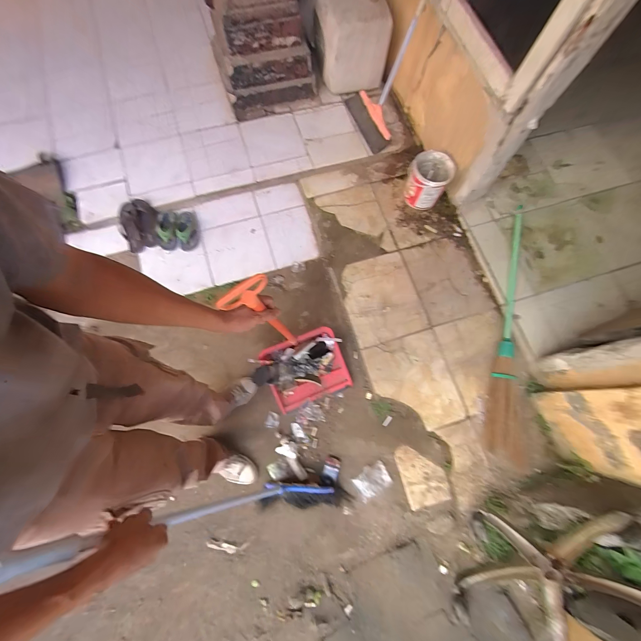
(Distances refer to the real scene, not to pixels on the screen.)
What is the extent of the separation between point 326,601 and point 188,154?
1999mm

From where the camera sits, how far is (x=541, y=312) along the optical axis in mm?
1248

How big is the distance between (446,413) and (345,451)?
1.448 feet

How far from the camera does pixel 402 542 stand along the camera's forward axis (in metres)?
1.069

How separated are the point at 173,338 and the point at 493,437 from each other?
138.7cm

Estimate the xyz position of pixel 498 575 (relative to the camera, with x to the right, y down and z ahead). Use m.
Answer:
(0.608, 0.870, 0.997)

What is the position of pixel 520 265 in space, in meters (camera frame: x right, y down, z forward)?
(0.929, -0.256, 1.357)

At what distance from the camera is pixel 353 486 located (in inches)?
44.29

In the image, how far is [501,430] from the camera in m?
1.170

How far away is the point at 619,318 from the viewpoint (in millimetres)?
1261

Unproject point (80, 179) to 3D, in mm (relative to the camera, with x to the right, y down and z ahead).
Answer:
(-1138, -666, 1381)

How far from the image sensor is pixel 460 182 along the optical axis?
131.3 centimetres

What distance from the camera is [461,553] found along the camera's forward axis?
1.050 m

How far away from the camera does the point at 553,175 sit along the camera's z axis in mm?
1434

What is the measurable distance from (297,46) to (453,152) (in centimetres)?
87.8

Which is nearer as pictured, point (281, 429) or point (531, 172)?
point (281, 429)

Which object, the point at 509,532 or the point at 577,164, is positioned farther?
the point at 577,164

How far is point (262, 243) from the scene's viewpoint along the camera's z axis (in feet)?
4.612

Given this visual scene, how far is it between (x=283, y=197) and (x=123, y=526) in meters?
1.337

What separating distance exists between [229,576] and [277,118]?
200.9cm

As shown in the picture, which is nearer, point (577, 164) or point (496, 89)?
point (496, 89)
